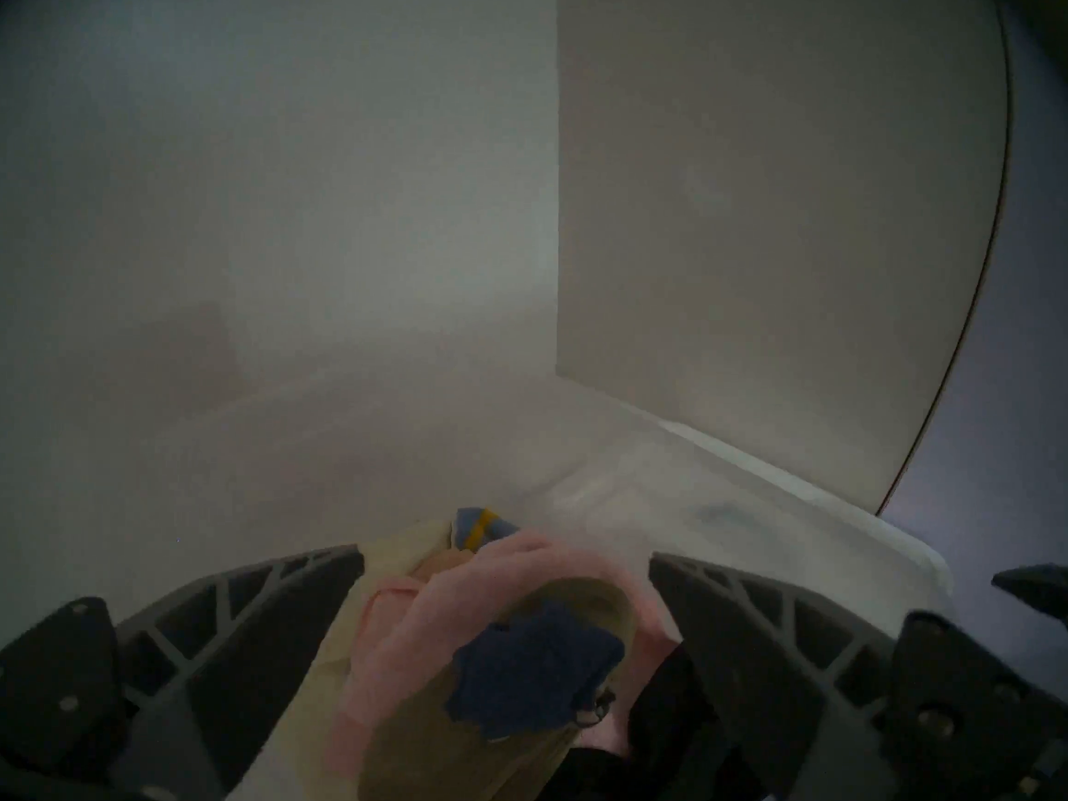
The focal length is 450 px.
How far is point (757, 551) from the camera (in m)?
0.44
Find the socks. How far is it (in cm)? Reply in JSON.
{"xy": [535, 683], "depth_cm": 21.5}
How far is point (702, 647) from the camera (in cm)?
8.8
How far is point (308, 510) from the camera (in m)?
0.56
